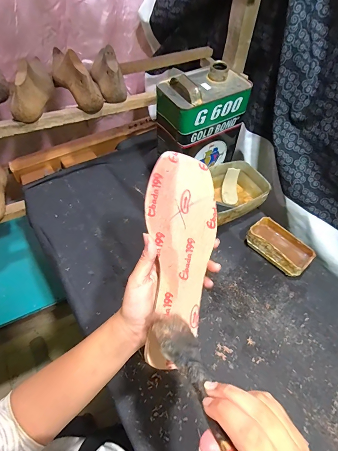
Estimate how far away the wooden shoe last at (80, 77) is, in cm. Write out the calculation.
Endpoints: (53, 49), (97, 112)
Physical size ≈ 16.0 cm
Size in pixels = √((97 - 53)² + (112 - 49)²) = 77 px
Focal length ≈ 270 px
Distance = focal length · physical size / size in pixels = 270 · 16.0 / 77 = 56.1 cm
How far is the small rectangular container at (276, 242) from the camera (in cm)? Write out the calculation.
Endpoints: (251, 225), (307, 268)
Physical size ≈ 14.3 cm
Size in pixels = √((307 - 251)² + (268 - 225)²) = 71 px
Distance = focal length · physical size / size in pixels = 270 · 14.3 / 71 = 54.4 cm
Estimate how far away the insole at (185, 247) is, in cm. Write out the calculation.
Endpoints: (166, 152), (166, 369)
Physical size ≈ 24.6 cm
Size in pixels = 369 - 152 = 217 px
Distance = focal length · physical size / size in pixels = 270 · 24.6 / 217 = 30.6 cm
